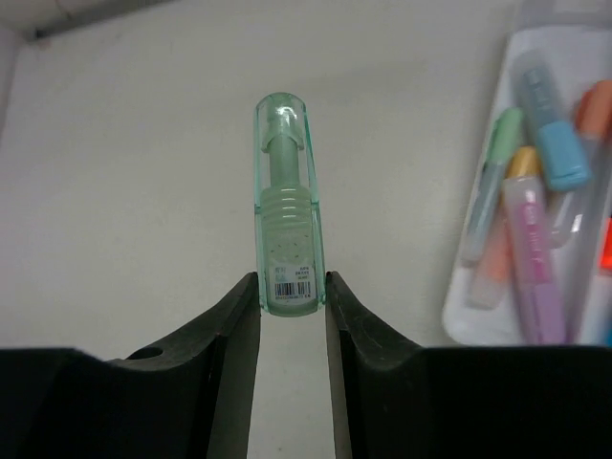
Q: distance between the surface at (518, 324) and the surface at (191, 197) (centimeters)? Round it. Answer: As the crow flies, the surface at (518, 324) to the surface at (191, 197) is 32 cm.
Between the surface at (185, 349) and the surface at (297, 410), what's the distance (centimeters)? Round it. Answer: The straight-line distance between the surface at (185, 349) and the surface at (297, 410) is 27 cm.
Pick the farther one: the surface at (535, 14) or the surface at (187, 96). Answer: For the surface at (535, 14) versus the surface at (187, 96), the deeper object is the surface at (187, 96).
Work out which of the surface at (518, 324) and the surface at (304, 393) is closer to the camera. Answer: Checking the surface at (518, 324) against the surface at (304, 393), the one with less depth is the surface at (518, 324).
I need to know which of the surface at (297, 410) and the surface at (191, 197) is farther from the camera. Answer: Ranking the surface at (297, 410) and the surface at (191, 197) by depth, the farther comes out as the surface at (191, 197).
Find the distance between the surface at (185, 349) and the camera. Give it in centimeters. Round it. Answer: From where the picture was taken, the surface at (185, 349) is about 8 cm away.
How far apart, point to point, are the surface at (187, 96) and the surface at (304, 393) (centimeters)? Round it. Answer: The real-world distance between the surface at (187, 96) and the surface at (304, 393) is approximately 34 cm.
